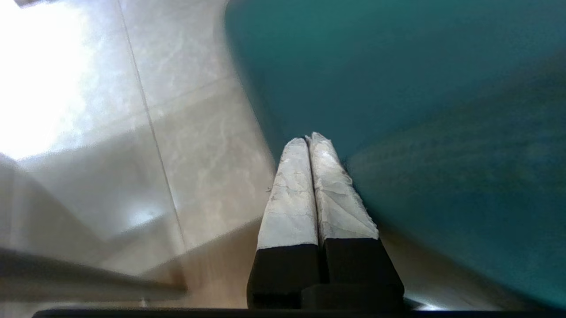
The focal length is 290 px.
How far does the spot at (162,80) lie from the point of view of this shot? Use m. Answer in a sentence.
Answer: Along the camera's viewing axis, the spot at (162,80) is 1.182 meters out.
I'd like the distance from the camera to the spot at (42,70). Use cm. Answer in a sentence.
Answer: In this image, the depth of the spot at (42,70) is roughly 132.4 centimeters.
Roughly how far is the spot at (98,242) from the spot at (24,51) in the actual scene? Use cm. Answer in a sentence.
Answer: Measured in 3D, the distance from the spot at (98,242) to the spot at (24,51) is 120.9 centimeters.
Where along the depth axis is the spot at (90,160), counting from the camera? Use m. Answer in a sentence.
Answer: The camera is separated from the spot at (90,160) by 1.032 meters.
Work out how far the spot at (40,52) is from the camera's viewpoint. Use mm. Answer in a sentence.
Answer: In camera coordinates, the spot at (40,52) has a depth of 1392 millimeters.
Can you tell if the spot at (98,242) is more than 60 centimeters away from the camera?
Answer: yes
